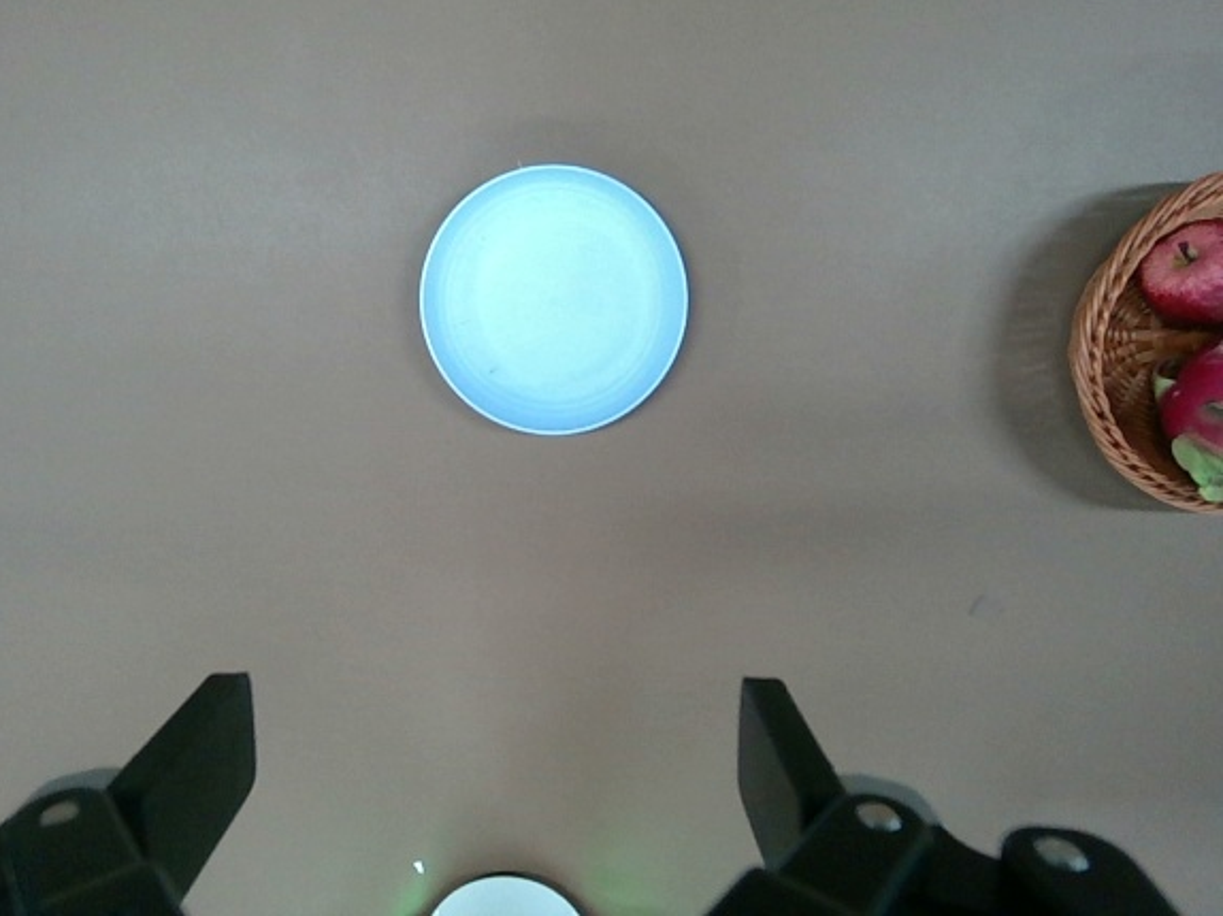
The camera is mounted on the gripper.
camera-frame move from the basket at pixel (x=1121, y=339) to the apple at pixel (x=1183, y=267): 0.7 cm to the right, 4.5 cm up and 5.0 cm back
With respect to the blue plate at pixel (x=552, y=297), the basket at pixel (x=1121, y=339) is positioned to the right in the frame.
